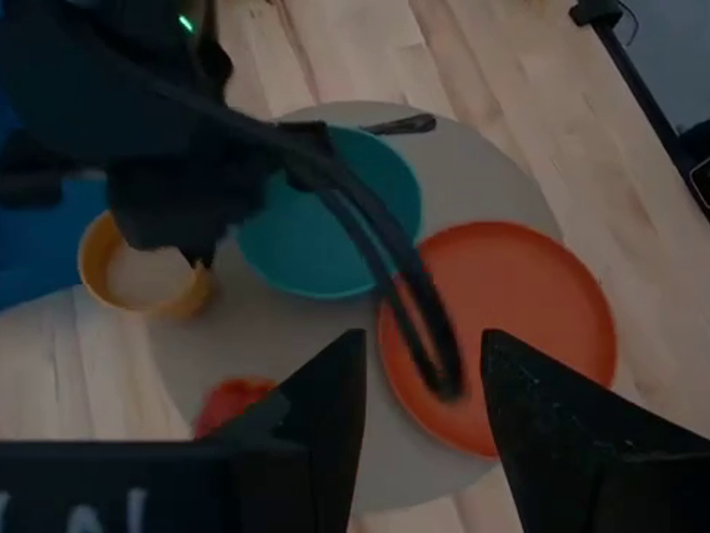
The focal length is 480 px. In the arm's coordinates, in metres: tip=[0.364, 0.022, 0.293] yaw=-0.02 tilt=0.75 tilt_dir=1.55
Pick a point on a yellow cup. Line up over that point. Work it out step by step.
Yellow cup: at (136, 282)
Going straight down, the gripper lands at: (403, 438)
Gap right in the picture ≈ -0.202 m
Gap up in the picture ≈ 0.108 m
Picture right, in the arm's axes = (cos(yaw), sin(yaw)) = (cos(-0.02), sin(-0.02)) = (1.000, -0.020)
Picture up, in the arm's axes = (-sin(yaw), cos(yaw)) = (0.020, 1.000)
Move = gap right × picture right + gap up × picture up = -0.202 × (1.000, -0.020) + 0.108 × (0.020, 1.000) = (-0.200, 0.112) m
New position = tip + move = (0.364, 0.022) + (-0.200, 0.112) = (0.164, 0.134) m
Distance to move = √((-0.200)² + 0.112²) = 0.229 m
Lined up before moving (within 0.02 m)? 0.229 ≥ 0.02, so no
